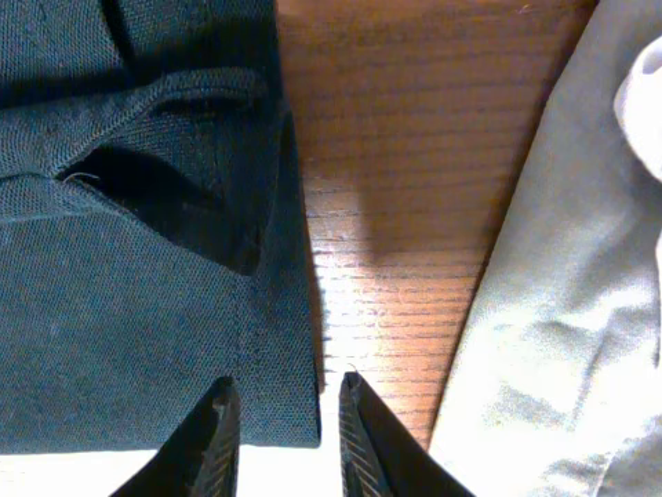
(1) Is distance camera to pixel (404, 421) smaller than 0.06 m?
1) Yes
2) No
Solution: 2
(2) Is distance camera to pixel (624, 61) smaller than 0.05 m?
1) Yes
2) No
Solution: 2
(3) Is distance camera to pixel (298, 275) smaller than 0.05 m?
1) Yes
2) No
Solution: 2
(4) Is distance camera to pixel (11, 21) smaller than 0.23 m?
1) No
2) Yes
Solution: 2
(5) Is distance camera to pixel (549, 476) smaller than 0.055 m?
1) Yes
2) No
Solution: 2
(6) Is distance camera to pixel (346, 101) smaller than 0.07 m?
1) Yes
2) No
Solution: 2
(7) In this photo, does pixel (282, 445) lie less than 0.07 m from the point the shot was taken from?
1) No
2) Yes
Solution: 1
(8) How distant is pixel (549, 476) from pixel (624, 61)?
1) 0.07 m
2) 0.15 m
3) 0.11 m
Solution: 3
